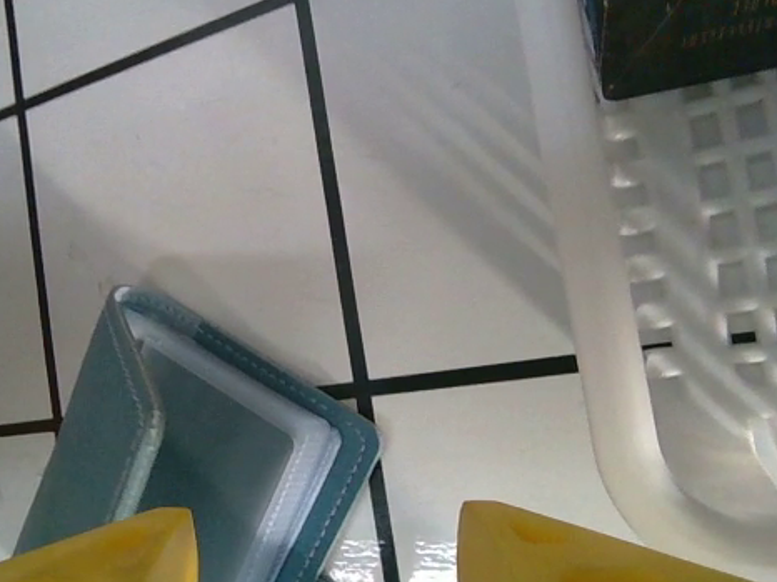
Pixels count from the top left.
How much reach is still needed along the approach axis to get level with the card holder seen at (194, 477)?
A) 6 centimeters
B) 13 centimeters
A) 6 centimeters
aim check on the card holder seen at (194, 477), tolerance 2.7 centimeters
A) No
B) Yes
A) No
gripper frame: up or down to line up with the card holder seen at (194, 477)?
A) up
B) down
B) down
